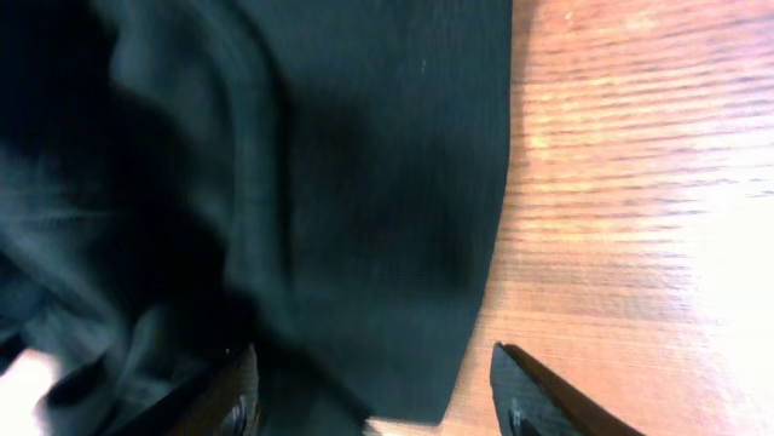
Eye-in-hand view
<question>depth from camera for the dark cloth @ x=254, y=144
Answer in a sentence.</question>
<answer>The depth is 116mm.</answer>
<question>can u tell if the dark cloth @ x=254, y=144 is left or right of gripper
Tell me briefly.</question>
<answer>Looks like left.</answer>
